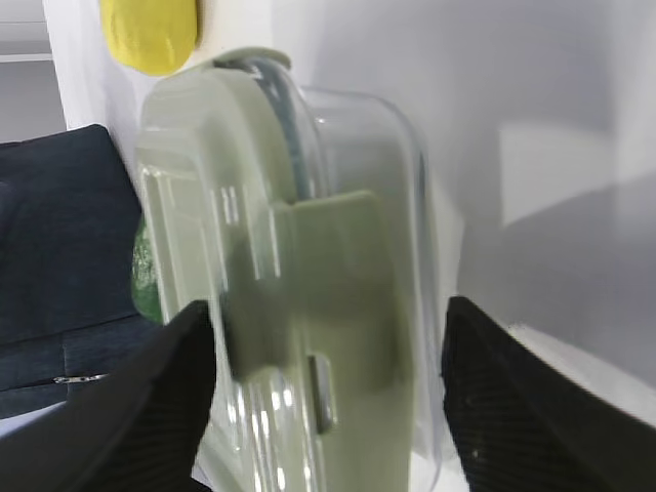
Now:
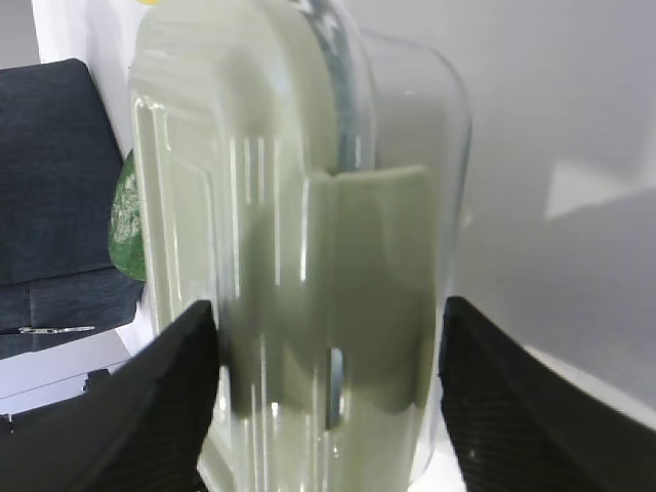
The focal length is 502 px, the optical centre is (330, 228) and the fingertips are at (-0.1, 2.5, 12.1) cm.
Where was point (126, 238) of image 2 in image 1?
[147, 285]
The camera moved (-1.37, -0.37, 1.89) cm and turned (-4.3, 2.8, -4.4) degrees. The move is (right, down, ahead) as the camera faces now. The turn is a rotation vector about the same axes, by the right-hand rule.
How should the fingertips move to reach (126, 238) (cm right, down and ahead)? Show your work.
In image 1: (147, 285)
Lens distortion: small
Without the rotation = (147, 285) rotated by (4.3, -2.8, 4.4) degrees = (117, 233)
Shift in x = 117 - 126 = -9 px, too small to triangulate
Depth ≈ 29.1 cm
Right of the camera = (x - centre x) × depth / focal length = (126 - 330) × 29.1 / 502 = -11.8 cm
Down from the camera = (y - centre y) × depth / focal length = (238 - 228) × 29.1 / 502 = 0.6 cm
From the fingertips = (right, down, depth) - fingertips = (-11.8, 0.6, 29.1) - (-0.1, 2.5, 12.1) = (-11.7, -1.9, 17.0) cm
Would closing now pinch that exact spot? no
